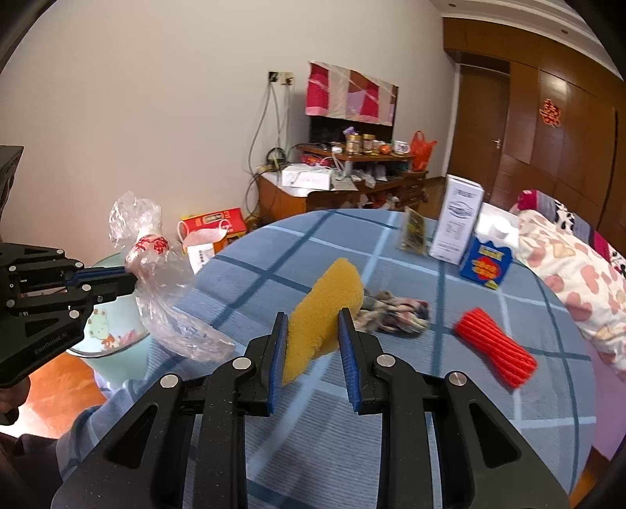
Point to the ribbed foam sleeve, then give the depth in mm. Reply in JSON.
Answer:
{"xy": [495, 348], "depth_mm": 182}

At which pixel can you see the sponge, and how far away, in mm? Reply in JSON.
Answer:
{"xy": [324, 301], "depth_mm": 126}

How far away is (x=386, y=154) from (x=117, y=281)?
1670 millimetres

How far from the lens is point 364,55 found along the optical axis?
1.467 meters

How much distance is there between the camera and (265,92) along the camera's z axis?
1.220 metres

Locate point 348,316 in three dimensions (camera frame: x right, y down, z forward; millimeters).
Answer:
(19, 28, 111)

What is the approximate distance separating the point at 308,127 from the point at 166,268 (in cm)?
164.4

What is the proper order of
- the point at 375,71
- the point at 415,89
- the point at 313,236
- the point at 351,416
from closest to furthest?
the point at 351,416
the point at 313,236
the point at 375,71
the point at 415,89

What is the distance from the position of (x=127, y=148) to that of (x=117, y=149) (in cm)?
5.7

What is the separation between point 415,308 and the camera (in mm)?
224

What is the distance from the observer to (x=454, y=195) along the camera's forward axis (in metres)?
0.293

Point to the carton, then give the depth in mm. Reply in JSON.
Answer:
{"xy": [485, 266], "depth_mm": 288}

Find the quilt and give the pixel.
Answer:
(579,270)

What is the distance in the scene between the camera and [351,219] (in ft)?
1.413

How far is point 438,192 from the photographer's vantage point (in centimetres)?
287.6

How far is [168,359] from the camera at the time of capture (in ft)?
0.568

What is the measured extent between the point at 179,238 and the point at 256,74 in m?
1.101

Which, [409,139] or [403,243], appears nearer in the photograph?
[403,243]

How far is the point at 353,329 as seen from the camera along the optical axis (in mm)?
99

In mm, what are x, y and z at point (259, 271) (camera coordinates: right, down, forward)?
(-62, 18, 296)

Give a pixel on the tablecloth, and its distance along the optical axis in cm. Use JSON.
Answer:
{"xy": [297, 250], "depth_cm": 34.1}

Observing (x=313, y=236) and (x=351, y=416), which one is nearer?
(x=351, y=416)
